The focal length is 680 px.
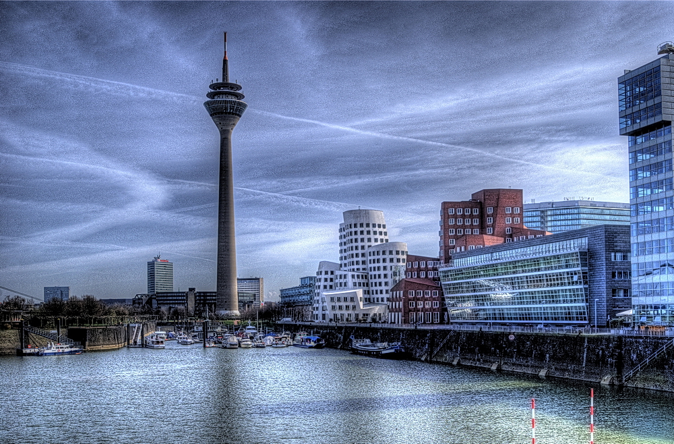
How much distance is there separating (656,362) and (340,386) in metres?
32.9

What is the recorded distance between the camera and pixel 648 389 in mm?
66062

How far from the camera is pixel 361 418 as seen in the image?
57000 mm

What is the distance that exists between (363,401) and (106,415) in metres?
23.4

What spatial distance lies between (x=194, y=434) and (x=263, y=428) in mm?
5359

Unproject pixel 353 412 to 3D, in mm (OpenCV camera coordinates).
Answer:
(1445, 16662, 59875)

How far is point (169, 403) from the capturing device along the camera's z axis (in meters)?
67.1

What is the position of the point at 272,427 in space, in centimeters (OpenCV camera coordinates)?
(-508, 1621, 5403)

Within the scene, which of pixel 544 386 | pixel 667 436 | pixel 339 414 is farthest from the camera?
pixel 544 386

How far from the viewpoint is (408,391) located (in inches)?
2837

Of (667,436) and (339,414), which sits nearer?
(667,436)

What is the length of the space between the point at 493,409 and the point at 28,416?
40598mm

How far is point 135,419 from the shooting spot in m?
58.7

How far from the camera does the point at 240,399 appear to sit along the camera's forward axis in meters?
69.9

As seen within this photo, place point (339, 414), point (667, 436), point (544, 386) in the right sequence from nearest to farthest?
point (667, 436) < point (339, 414) < point (544, 386)

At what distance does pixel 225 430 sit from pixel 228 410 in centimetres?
947

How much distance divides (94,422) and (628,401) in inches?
1830

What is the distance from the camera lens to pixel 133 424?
185 feet

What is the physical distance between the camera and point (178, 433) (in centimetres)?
5256

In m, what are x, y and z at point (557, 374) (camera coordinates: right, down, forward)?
(25.63, 17.70, 79.69)

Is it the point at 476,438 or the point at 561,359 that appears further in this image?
the point at 561,359

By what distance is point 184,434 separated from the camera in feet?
172
